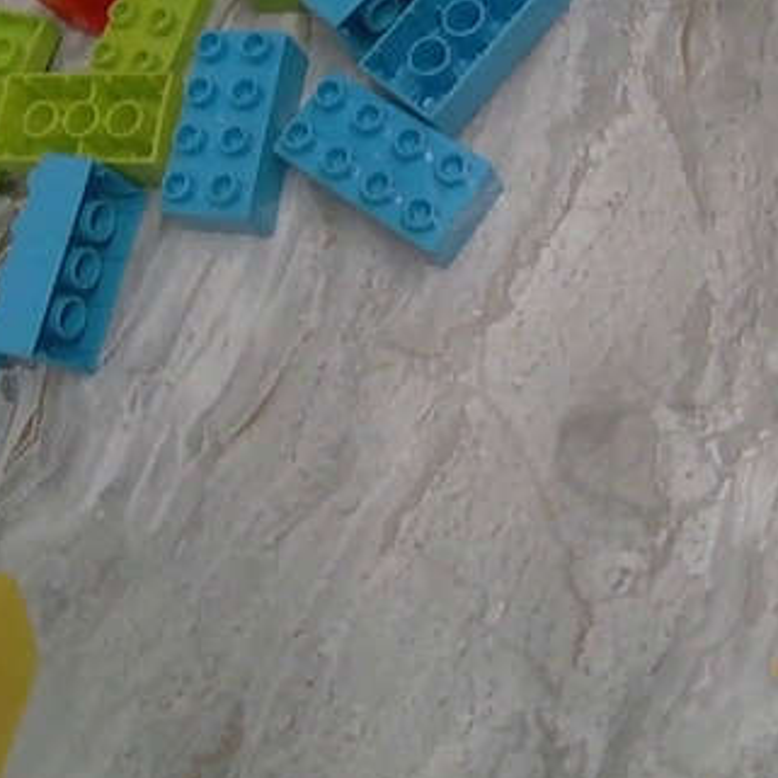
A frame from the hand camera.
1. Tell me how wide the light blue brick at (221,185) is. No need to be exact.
I'd put it at 0.03 m.
